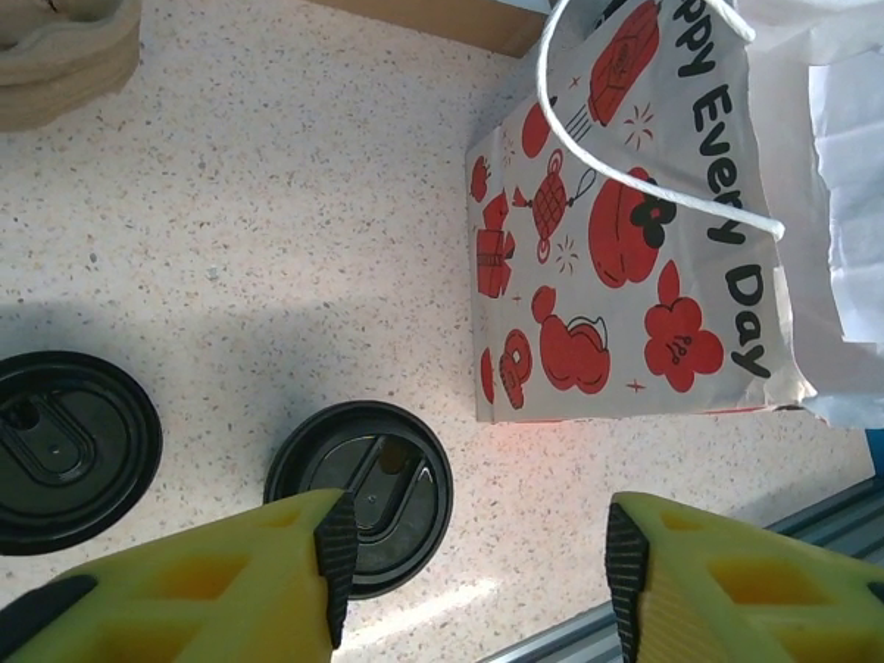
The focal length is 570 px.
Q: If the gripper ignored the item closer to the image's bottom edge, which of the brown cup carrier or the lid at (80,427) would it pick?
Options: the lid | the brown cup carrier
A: the brown cup carrier
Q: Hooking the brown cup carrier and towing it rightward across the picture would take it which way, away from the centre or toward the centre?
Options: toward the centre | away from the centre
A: toward the centre
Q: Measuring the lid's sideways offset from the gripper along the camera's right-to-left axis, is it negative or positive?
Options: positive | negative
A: positive
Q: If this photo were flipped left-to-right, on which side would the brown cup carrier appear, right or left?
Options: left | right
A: right
